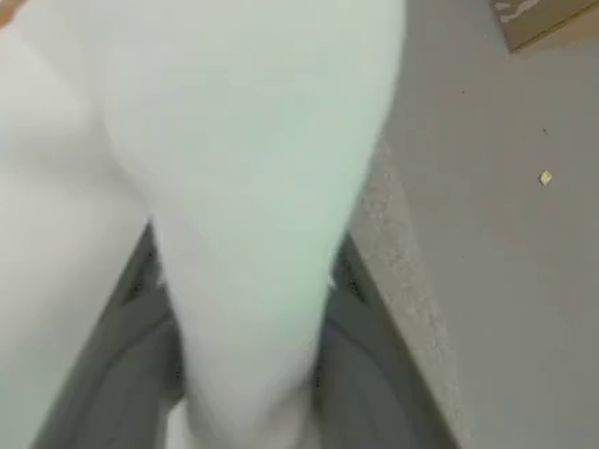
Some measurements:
Looking through the camera, the spot at (507, 44) is about 68.8 cm away.
The spot at (537, 42) and the spot at (555, 397) are 32.7 cm apart.
The image puts the spot at (557, 26) at a depth of 63.6 cm.
As the crow flies, the spot at (457, 55) to the spot at (507, 44) is 6.0 cm.
In this image, the depth of the spot at (558, 17) is roughly 63.0 cm.
Taking depth into account, the spot at (557, 26) and the spot at (558, 17) are 1.0 cm apart.
